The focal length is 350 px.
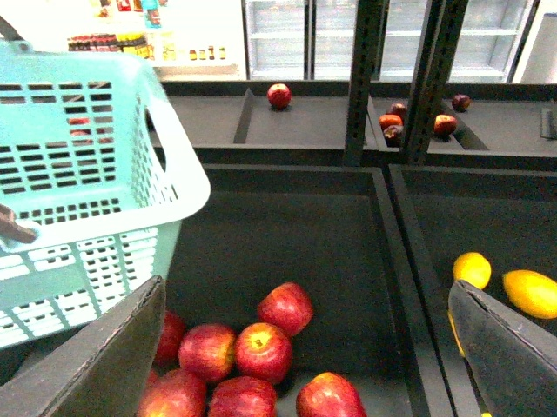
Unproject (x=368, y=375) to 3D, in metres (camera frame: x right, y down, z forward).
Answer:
(0.122, 0.223, 0.469)

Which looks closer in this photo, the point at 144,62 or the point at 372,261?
the point at 144,62

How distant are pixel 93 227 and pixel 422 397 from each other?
0.396 m

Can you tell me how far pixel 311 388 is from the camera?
393mm

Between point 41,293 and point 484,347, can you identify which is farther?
point 41,293

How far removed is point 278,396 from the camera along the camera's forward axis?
0.434m

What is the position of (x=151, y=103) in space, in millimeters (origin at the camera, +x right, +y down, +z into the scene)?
(-124, -106, 336)

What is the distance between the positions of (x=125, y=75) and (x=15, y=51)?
10.7 centimetres

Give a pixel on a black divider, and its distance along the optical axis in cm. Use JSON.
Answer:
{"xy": [402, 287], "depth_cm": 53.1}

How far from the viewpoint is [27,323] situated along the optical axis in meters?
0.301

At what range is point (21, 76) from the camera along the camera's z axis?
14.10 inches

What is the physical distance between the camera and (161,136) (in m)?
0.316

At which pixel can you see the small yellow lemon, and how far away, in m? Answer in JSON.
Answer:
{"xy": [472, 270], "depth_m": 0.575}

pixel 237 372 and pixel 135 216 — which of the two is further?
pixel 237 372

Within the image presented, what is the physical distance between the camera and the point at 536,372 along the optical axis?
7.1 centimetres

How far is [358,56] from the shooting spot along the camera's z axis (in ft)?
2.402

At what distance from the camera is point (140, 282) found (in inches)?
14.03

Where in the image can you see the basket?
(88,218)

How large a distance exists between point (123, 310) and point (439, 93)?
83.5 centimetres

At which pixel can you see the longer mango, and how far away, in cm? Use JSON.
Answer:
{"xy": [531, 293], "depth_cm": 53.4}

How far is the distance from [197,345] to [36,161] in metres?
0.315
